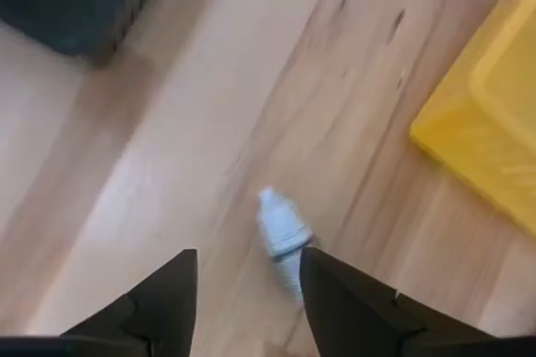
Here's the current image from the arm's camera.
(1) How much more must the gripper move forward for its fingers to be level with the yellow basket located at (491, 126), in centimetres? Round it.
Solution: ~2 centimetres
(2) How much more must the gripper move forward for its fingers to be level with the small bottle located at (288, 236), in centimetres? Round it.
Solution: ~4 centimetres
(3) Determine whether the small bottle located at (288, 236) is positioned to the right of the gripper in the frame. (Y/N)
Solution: Y
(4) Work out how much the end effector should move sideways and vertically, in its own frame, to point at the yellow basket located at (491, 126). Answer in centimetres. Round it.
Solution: right by 8 centimetres, up by 4 centimetres
